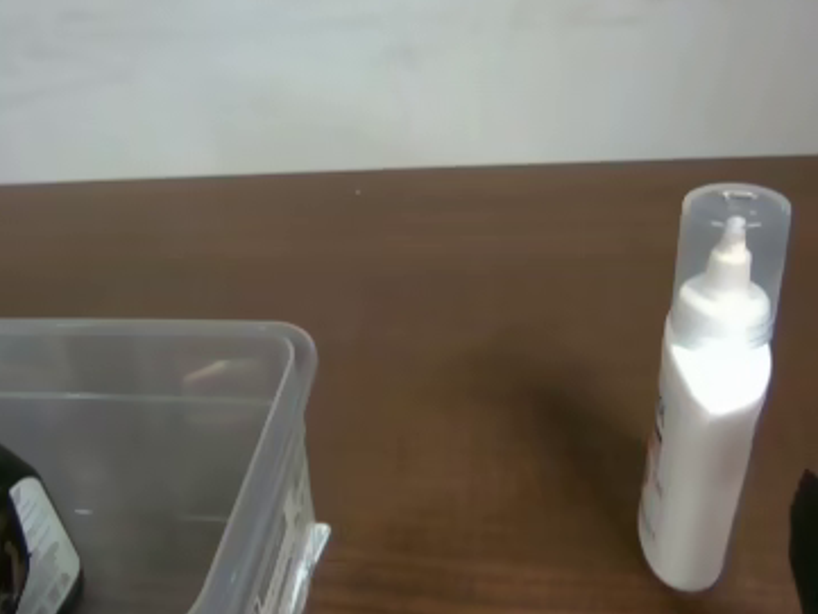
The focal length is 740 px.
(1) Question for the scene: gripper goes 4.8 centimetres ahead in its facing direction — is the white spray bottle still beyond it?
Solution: yes
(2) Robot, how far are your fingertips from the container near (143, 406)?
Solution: The gap from the gripper tips to the container near (143, 406) is around 21.9 centimetres.
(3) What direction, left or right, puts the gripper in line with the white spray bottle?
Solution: Compared with the jaws, the white spray bottle is off to the right.
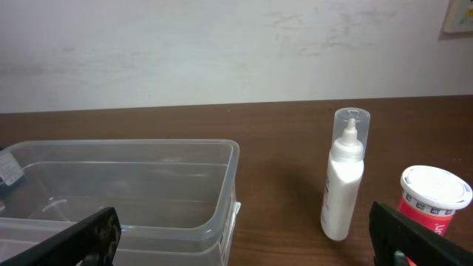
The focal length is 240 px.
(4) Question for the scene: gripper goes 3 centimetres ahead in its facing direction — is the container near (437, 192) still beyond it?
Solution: yes
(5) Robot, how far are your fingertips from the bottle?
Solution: The gap from the gripper tips to the bottle is around 16.2 centimetres.
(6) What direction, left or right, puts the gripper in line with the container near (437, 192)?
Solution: Compared with the jaws, the container near (437, 192) is off to the right.
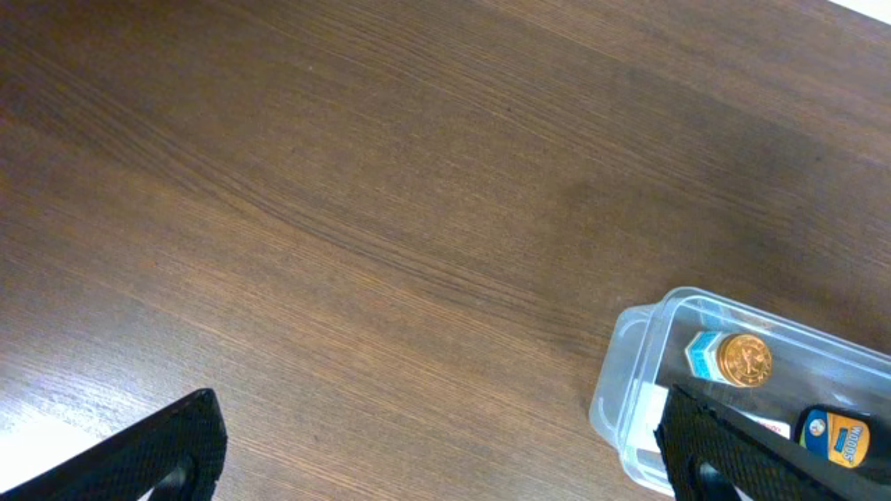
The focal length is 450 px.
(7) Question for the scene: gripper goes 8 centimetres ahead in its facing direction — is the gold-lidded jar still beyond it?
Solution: yes
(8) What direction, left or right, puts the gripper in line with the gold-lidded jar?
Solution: Compared with the jaws, the gold-lidded jar is off to the right.
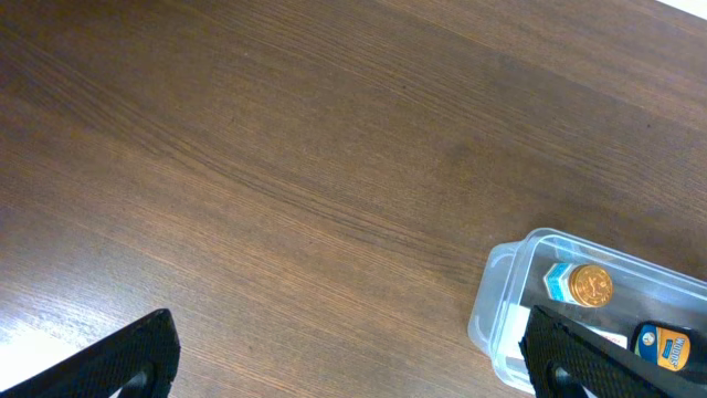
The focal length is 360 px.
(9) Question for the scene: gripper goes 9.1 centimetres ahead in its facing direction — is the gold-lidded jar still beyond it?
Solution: yes
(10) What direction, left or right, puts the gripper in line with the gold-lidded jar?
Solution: Compared with the jaws, the gold-lidded jar is off to the right.
